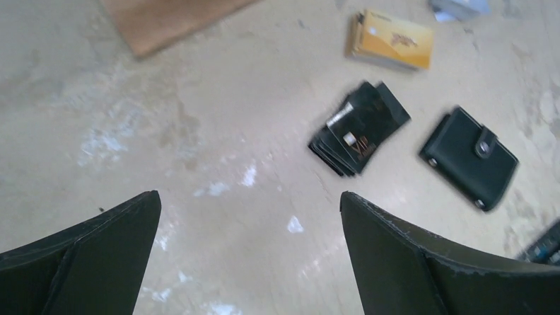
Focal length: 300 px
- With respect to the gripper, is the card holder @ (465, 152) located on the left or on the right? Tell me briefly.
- Should be right.
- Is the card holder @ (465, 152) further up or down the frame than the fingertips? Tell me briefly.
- In the frame, the card holder @ (465, 152) appears further up.
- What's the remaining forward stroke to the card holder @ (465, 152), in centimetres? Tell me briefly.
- 15 centimeters along the approach axis.
